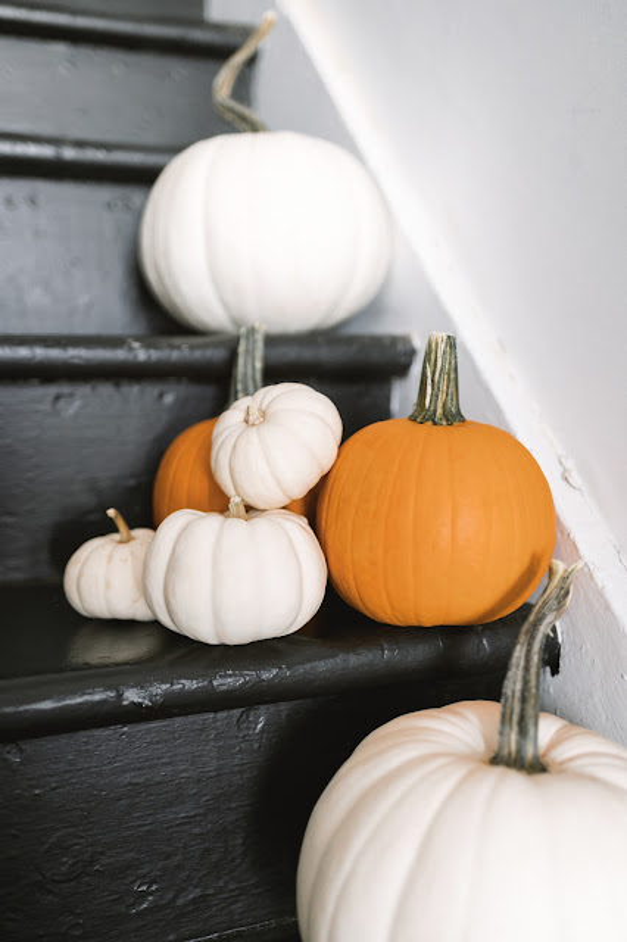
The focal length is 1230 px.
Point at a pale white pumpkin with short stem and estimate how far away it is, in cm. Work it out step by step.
Pixel: (262, 227)
Endpoints: (150, 192), (389, 262)
Span in the image = sqrt((389 - 150)^2 + (262 - 192)^2) = 249 px
True span: about 19.9 cm
Depth = focal length * true span / span in the image = 1230 * 19.9 / 249 = 98.3 cm
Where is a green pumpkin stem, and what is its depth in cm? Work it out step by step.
Pixel: (530, 676)
Endpoints: (509, 767), (557, 561)
Span in the image = sqrt((557 - 509)^2 + (767 - 561)^2) = 212 px
True span: about 11.5 cm
Depth = focal length * true span / span in the image = 1230 * 11.5 / 212 = 66.7 cm
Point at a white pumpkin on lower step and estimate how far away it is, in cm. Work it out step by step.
Pixel: (234, 574)
Endpoints: (144, 576), (326, 573)
Span in the image = sqrt((326 - 144)^2 + (576 - 573)^2) = 182 px
True span: about 11.4 cm
Depth = focal length * true span / span in the image = 1230 * 11.4 / 182 = 77.0 cm
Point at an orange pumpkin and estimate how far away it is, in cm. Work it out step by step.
Pixel: (434, 511)
Endpoints: (431, 334), (437, 623)
Span in the image = sqrt((437 - 431)^2 + (623 - 334)^2) = 289 px
True span: about 18.9 cm
Depth = focal length * true span / span in the image = 1230 * 18.9 / 289 = 80.4 cm
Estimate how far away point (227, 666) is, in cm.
75.7
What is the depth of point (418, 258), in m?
1.005
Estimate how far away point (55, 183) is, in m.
1.054
